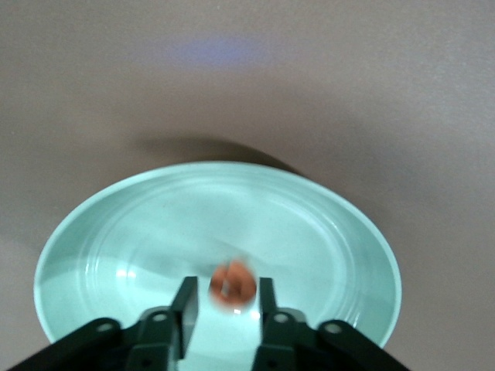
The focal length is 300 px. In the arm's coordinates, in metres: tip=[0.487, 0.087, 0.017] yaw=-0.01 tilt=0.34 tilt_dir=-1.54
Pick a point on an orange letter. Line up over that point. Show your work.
Orange letter: pixel (233, 287)
Where the gripper would land: (229, 295)
Gap right in the image ≈ 0.002 m
Gap up in the image ≈ 0.011 m
Image right, in the arm's axes = (cos(yaw), sin(yaw)) = (cos(-0.01), sin(-0.01)) = (1.000, -0.010)
Image up, in the arm's axes = (-sin(yaw), cos(yaw)) = (0.010, 1.000)
Move = gap right × image right + gap up × image up = 0.002 × (1.000, -0.010) + 0.011 × (0.010, 1.000) = (0.002, 0.011) m
Target = tip + move = (0.487, 0.087) + (0.002, 0.011) = (0.489, 0.098) m
Length of the move = √(0.002² + 0.011²) = 0.011 m
Already lined up (within 0.02 m)? 0.011 < 0.02, so yes
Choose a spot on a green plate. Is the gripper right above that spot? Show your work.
Green plate: pixel (116, 232)
Where the gripper would land: (229, 295)
Gap right in the image ≈ -0.058 m
Gap up in the image ≈ 0.036 m
Image right, in the arm's axes = (cos(yaw), sin(yaw)) = (cos(-0.01), sin(-0.01)) = (1.000, -0.010)
Image up, in the arm's axes = (-sin(yaw), cos(yaw)) = (0.010, 1.000)
Move = gap right × image right + gap up × image up = -0.058 × (1.000, -0.010) + 0.036 × (0.010, 1.000) = (-0.058, 0.037) m
Target = tip + move = (0.487, 0.087) + (-0.058, 0.037) = (0.429, 0.124) m
Length of the move = √((-0.058)² + 0.037²) = 0.069 m
Lined up (within 0.02 m)? 0.069 ≥ 0.02, so no
